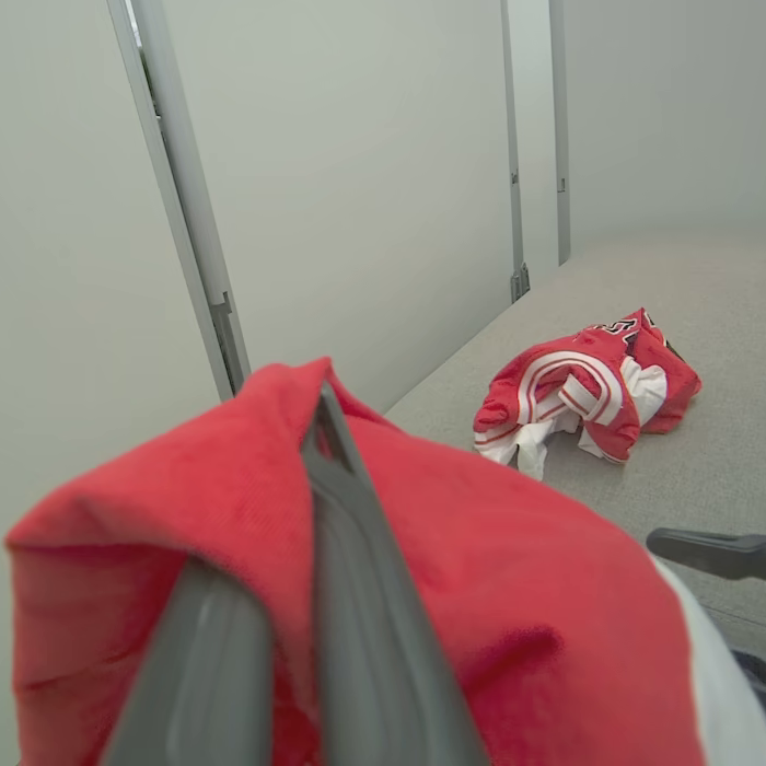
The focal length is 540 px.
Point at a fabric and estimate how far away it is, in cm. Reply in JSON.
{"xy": [599, 381], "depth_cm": 44.8}
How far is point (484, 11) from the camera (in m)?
1.25
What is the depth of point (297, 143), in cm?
86.1
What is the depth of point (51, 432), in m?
0.63
